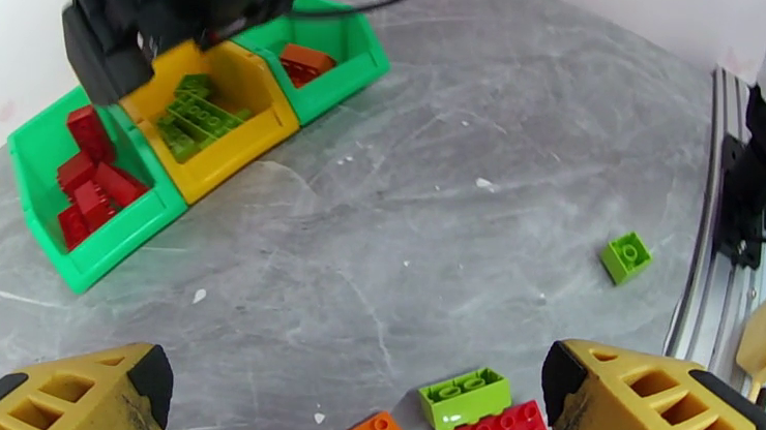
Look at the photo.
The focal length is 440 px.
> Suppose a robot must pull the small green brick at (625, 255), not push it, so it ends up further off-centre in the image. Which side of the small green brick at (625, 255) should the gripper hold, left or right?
right
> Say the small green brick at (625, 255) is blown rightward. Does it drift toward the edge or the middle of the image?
the edge
